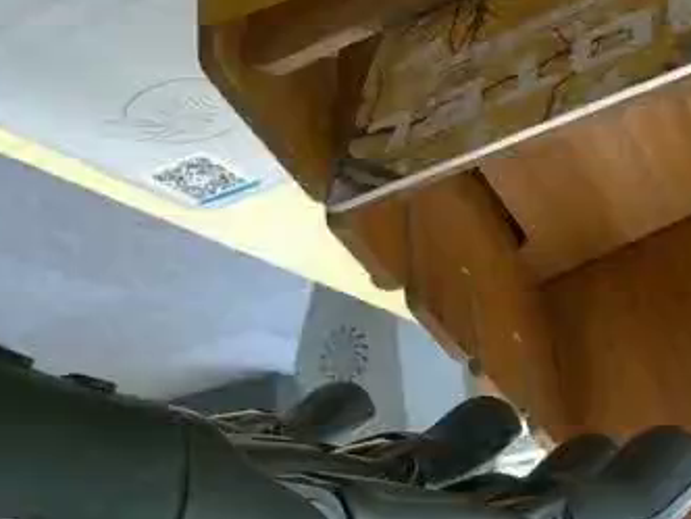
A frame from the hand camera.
**Please determine whether the surface at (602, 236) is closer to the camera than the surface at (427, 392). (Y/N)**
Y.

**Does the surface at (540, 221) lie beyond 3.7 inches of the camera? (Y/N)**
Y.

**Checking: how far is the surface at (546, 234) from my camera right now, in inches?**
8.7

**what is distance of the surface at (640, 272) to the camera
[inches]**
8.4

**From the surface at (540, 221), how far is the surface at (554, 246), in inches?**
0.4

**Give an estimate of the distance between the surface at (500, 255) and the surface at (427, 392). [inches]**
42.0

**Compute the depth of the surface at (554, 246) in camera coordinates. [inches]**
8.8

